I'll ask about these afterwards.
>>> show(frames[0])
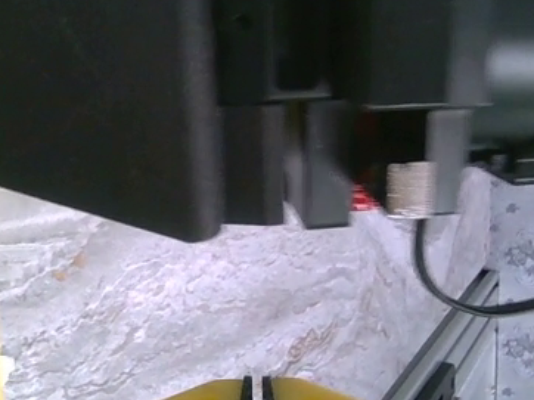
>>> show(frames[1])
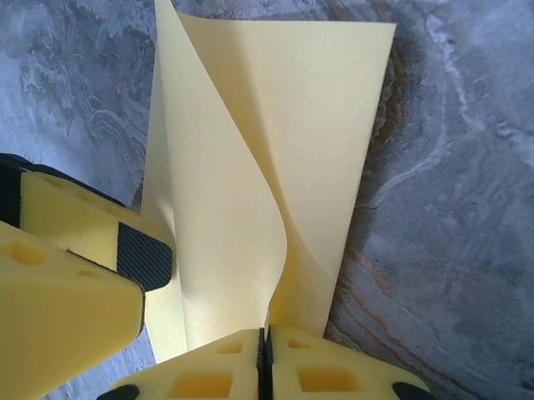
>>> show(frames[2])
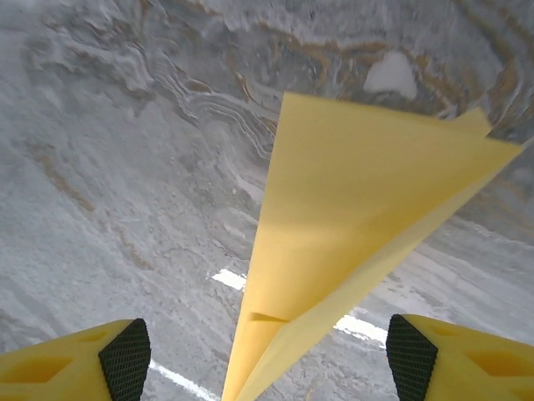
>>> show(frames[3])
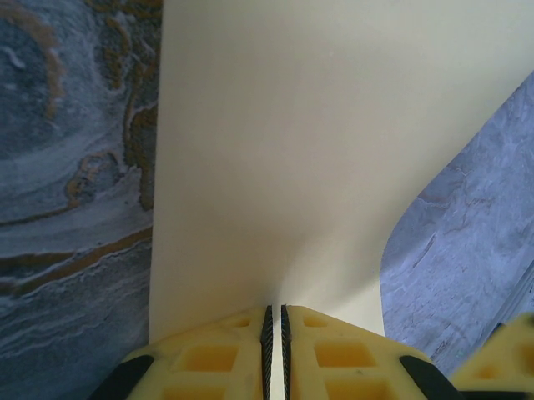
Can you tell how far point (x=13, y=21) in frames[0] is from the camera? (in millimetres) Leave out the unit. 76
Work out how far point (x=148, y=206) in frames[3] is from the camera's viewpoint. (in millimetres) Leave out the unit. 62
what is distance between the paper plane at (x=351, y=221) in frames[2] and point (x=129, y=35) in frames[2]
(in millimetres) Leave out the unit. 155
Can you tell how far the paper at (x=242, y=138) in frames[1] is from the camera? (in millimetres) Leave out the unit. 96
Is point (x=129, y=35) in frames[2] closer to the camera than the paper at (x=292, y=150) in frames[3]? no
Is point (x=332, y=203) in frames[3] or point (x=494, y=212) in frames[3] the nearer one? point (x=332, y=203) in frames[3]
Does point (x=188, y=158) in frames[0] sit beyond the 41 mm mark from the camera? yes
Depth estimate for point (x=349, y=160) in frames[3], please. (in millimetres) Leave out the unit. 101
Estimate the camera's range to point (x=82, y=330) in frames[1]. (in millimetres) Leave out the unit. 82
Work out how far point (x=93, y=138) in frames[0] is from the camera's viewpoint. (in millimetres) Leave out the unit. 82
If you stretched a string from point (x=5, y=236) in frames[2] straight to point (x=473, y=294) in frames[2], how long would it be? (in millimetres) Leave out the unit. 301
